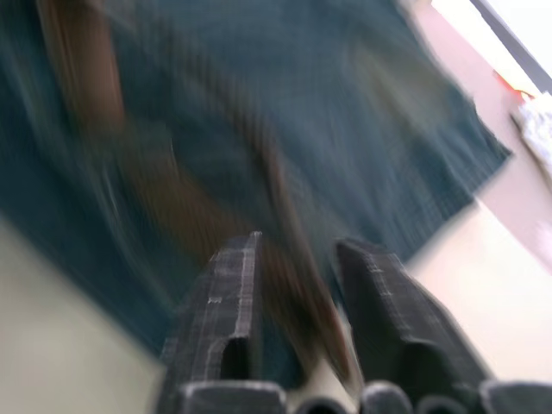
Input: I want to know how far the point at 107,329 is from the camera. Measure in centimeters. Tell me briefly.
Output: 12.9 cm.
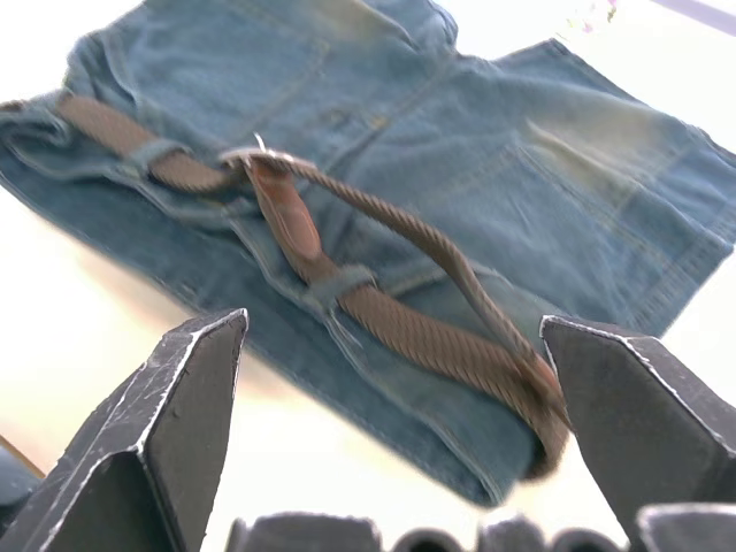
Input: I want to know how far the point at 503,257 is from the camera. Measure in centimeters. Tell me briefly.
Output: 27.3 cm.
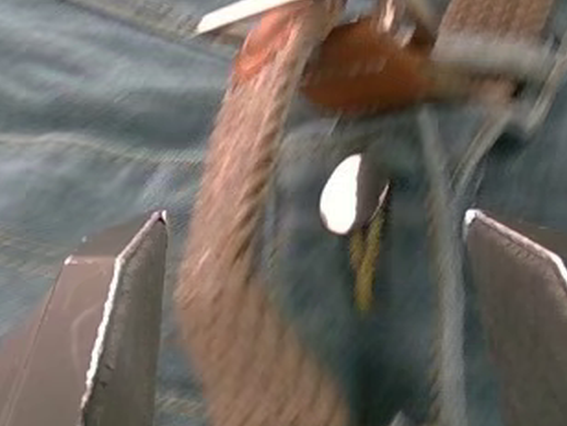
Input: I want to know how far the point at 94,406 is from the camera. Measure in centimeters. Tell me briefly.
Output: 6.3 cm.
